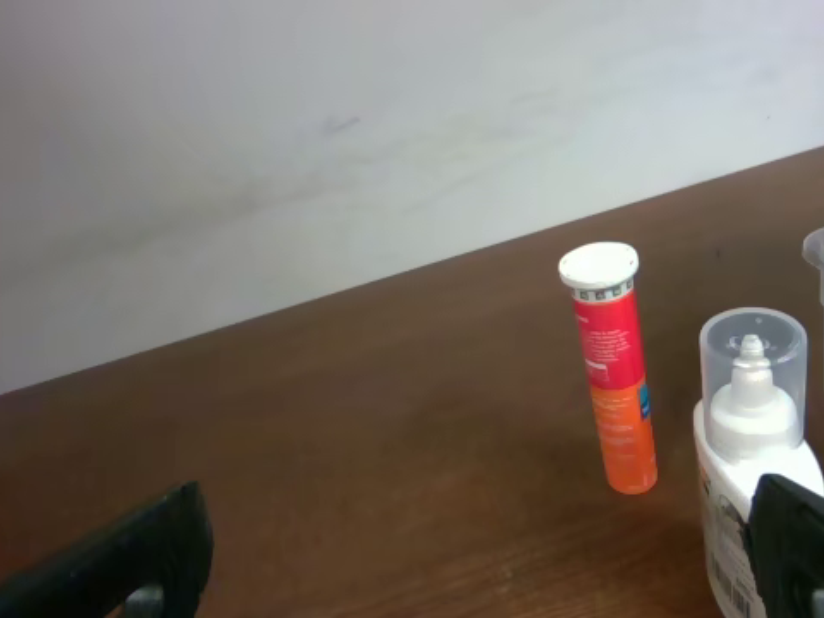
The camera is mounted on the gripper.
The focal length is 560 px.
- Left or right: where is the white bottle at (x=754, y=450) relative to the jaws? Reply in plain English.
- Right, judging by the image.
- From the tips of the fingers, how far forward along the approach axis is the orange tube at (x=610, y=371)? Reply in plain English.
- 14.7 centimeters in the pointing direction.
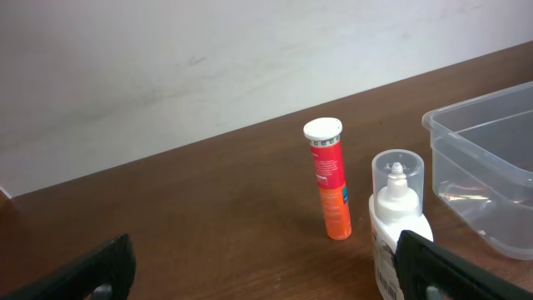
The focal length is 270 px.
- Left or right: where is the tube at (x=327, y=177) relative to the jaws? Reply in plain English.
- Right, judging by the image.
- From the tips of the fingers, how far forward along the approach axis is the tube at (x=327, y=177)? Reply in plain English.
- 14.6 centimeters in the pointing direction.
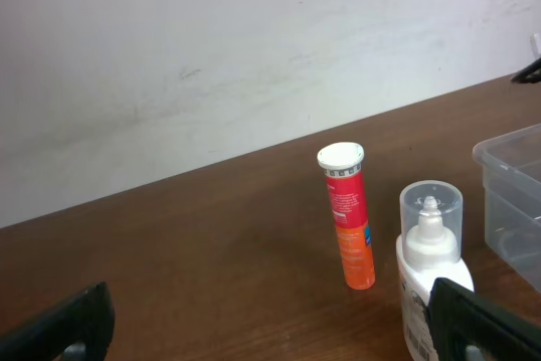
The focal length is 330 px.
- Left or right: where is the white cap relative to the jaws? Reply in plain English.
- Right, judging by the image.
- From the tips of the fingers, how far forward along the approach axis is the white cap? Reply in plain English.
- 15.4 centimeters in the pointing direction.
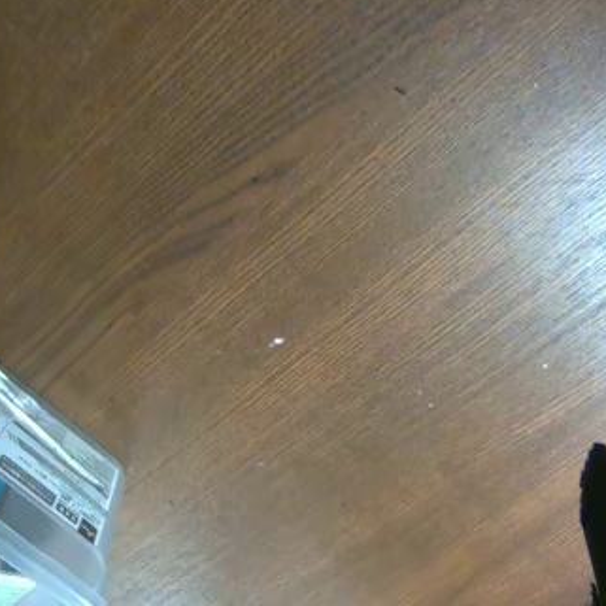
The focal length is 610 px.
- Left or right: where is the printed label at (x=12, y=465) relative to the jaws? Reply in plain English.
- Left, judging by the image.
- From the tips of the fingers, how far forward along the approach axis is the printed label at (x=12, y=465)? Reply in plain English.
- 13.2 centimeters in the pointing direction.
